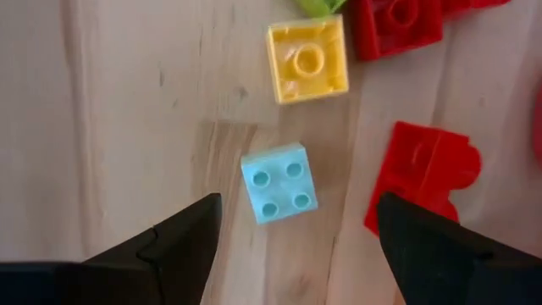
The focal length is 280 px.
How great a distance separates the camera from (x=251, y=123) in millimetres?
142

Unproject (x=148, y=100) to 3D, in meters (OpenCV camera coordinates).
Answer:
(-0.061, -0.027, 0.134)

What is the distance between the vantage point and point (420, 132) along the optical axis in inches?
5.20

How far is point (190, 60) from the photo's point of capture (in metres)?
0.133

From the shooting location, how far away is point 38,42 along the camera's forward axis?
0.124 metres

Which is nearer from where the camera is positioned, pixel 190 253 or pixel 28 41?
pixel 190 253

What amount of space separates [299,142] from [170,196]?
0.245ft

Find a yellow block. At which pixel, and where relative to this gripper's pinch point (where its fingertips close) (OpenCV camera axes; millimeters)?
(308, 58), offset (5, -61, 10)

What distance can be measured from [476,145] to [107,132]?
0.664 ft

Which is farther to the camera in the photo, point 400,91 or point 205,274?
point 400,91

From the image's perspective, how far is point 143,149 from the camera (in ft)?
0.457

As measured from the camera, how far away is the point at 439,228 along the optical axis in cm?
7.3

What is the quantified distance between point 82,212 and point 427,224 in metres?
0.158

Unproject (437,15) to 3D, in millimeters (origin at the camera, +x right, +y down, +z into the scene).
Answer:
(71, -60, 118)

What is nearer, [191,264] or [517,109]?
[191,264]

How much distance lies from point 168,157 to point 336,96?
93 millimetres

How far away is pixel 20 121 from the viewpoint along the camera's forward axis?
130mm

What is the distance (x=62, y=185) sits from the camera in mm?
139

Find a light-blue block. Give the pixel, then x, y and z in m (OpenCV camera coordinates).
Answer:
[279,183], at (0.003, 0.013, 0.131)
